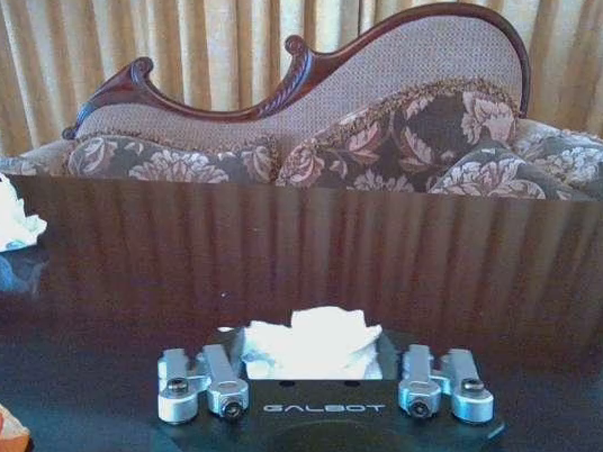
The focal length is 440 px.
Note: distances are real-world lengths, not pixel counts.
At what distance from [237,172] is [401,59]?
0.659 m

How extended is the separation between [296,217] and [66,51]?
223.0cm

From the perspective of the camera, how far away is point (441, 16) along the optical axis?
4.814ft

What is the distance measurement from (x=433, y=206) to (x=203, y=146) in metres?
1.235

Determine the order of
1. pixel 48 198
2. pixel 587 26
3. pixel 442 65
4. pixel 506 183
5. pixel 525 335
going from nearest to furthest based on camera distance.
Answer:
pixel 525 335
pixel 48 198
pixel 506 183
pixel 442 65
pixel 587 26

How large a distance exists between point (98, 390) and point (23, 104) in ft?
8.138

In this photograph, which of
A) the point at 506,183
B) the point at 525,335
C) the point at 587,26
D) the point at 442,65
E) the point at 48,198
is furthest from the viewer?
the point at 587,26

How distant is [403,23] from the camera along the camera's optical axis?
1.493 metres

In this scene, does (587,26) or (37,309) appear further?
(587,26)

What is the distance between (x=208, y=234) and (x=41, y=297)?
13.4cm

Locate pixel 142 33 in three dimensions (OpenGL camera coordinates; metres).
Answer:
(-0.747, 0.906, -2.058)

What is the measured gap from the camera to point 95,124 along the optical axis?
5.312 ft

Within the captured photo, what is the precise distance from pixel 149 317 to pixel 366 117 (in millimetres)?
1197

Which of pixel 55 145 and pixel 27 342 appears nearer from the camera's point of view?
pixel 27 342

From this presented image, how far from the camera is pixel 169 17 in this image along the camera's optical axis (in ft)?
6.633

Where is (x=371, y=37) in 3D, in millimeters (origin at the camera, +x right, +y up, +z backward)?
(239, 644, -1525)

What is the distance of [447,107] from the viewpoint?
4.263ft

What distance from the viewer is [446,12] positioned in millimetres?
1467

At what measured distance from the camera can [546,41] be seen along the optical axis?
196.8 cm

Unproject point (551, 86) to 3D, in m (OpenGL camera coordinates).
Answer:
(1.131, 0.634, -2.031)

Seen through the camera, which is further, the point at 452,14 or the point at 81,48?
the point at 81,48

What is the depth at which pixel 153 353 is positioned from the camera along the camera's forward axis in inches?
9.22

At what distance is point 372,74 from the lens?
150.9cm
